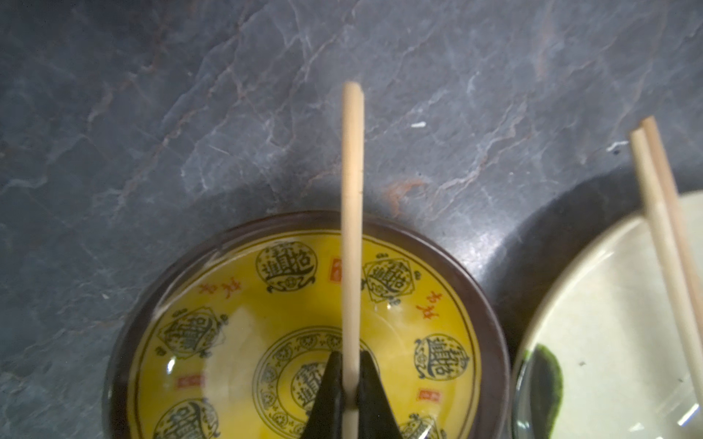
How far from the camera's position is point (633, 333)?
11.8 centimetres

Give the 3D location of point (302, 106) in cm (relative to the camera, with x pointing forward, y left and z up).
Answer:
(8.9, 1.7, 3.9)

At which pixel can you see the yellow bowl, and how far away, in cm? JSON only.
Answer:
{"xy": [242, 303], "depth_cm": 9.4}

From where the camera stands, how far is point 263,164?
91 millimetres

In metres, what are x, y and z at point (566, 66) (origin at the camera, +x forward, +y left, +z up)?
(0.096, -0.085, 0.057)

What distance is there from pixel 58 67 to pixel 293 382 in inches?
5.26

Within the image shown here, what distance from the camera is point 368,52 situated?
0.289 feet

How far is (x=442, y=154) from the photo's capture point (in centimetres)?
9.7

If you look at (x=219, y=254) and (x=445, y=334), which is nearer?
(x=219, y=254)

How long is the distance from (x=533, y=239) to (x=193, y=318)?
14.1 cm

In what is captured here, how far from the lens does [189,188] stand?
90 mm

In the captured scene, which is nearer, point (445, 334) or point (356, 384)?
point (356, 384)

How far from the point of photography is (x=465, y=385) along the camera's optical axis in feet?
0.35

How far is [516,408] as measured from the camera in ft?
0.33

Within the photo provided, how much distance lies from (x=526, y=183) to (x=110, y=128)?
15.8 centimetres

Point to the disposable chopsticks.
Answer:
[352, 190]

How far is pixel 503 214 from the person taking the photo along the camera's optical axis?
0.10 meters

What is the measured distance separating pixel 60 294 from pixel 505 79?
186 mm
